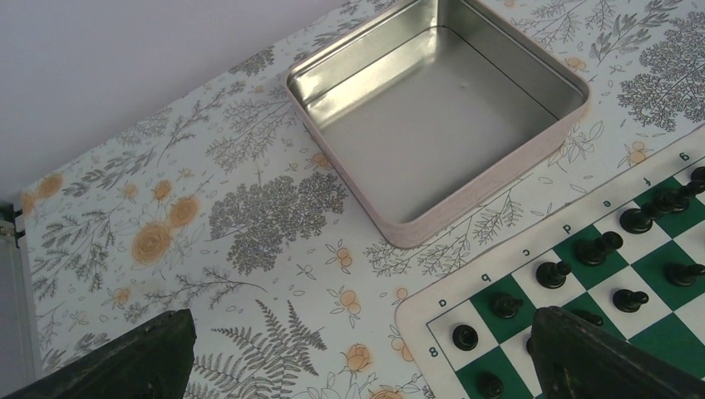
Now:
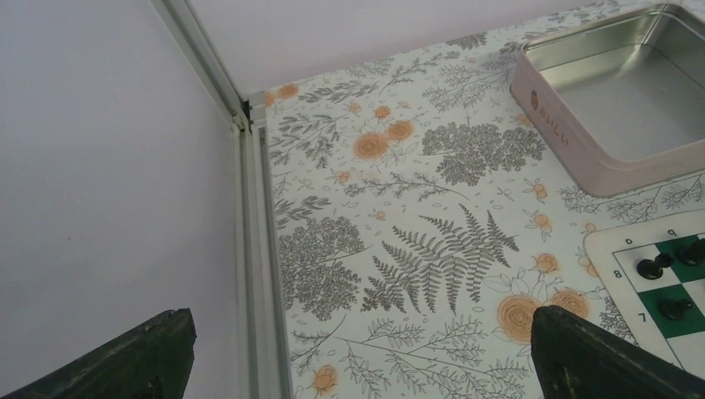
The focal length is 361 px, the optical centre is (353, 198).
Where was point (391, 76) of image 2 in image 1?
[169, 134]
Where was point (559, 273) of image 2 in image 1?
[373, 368]
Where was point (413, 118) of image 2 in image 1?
[197, 190]
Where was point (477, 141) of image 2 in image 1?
[271, 205]
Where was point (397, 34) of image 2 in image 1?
[165, 77]
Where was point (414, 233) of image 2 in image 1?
[208, 357]
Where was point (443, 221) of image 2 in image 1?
[239, 330]
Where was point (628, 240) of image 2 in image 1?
[441, 301]
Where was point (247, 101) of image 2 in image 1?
[11, 205]
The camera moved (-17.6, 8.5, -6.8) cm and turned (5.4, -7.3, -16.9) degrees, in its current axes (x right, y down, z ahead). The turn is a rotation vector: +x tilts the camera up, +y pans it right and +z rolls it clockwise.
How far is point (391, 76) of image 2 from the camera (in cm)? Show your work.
Match in image 1: (169, 134)
Lens distortion: small
Corrected for the turn = (169, 134) rotated by (-5.4, 7.3, 16.9) degrees = (245, 130)
Disparity in x = 245 - 391 = -146 px
Pixels from centre = 245 - 353 = -108 px
Depth = (focal length * move right - pixels from centre * move ahead) / disparity = (361 * (-17.6) - (-108) * (-6.8)) / (-146) = (-6353.6 - 734.4) / (-146) = -7088 / (-146) = 48.5 cm
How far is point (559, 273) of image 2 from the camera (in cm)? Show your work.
Match in image 1: (373, 368)
Lens distortion: small
Corrected for the turn = (373, 368) rotated by (-5.4, 7.3, 16.9) degrees = (362, 418)
Disparity in x = 362 - 559 = -197 px
Pixels from centre = 362 - 353 = 9 px
Depth = (focal length * move right - pixels from centre * move ahead) / disparity = (361 * (-17.6) - 9 * (-6.8)) / (-197) = (-6353.6 - (-61.2)) / (-197) = -6292.4 / (-197) = 31.9 cm
